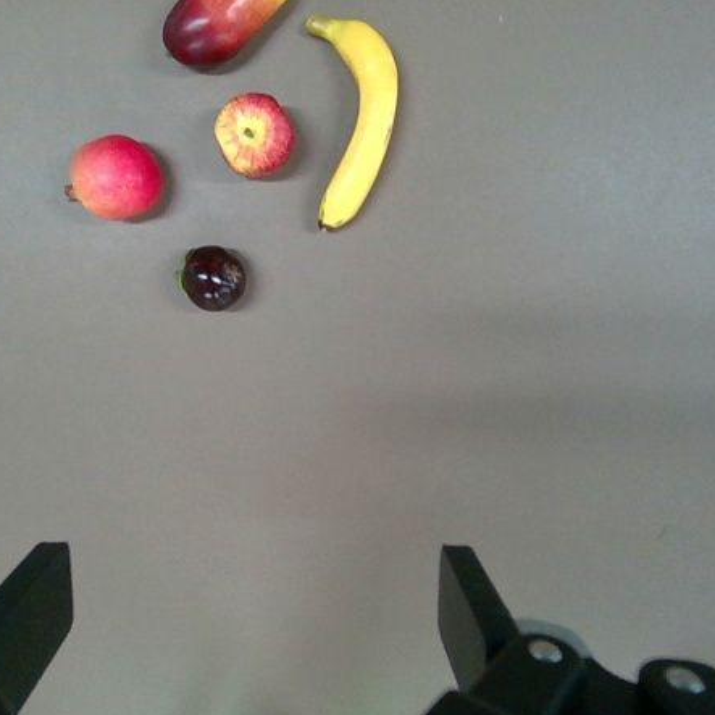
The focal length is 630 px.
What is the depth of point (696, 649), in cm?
65.1
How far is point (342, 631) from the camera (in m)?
0.671
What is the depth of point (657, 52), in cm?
56.2
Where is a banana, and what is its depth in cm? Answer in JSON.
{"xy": [362, 47], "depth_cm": 54.3}
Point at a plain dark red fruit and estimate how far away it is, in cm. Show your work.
Location: (215, 273)
Edges: (181, 278), (246, 278)
Apparent span = 246 - 181 = 65 px
Actual span ~ 5.9 cm
Distance = focal length * actual span / apparent span = 630 * 5.9 / 65 = 57.2 cm
